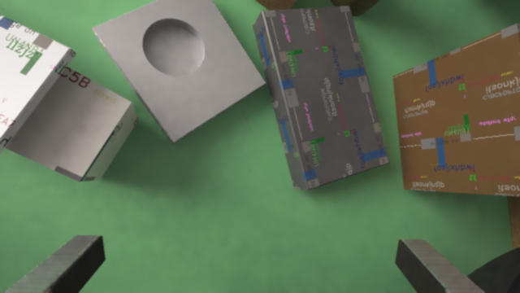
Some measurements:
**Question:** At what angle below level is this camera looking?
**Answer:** Roughly 70°.

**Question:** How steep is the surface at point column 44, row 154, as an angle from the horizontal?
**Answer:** Roughly 0°.

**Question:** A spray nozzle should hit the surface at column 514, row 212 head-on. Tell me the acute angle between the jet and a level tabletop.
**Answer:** Roughly 0°.

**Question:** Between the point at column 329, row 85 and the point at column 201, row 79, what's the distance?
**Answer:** Roughly 87 millimetres.

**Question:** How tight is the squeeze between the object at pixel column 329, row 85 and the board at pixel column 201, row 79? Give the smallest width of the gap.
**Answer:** Roughly 7 millimetres.

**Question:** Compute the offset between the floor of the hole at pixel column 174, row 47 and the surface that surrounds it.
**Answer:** Roughly 9 millimetres.

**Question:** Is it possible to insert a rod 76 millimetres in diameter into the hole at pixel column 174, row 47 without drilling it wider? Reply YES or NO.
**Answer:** NO.

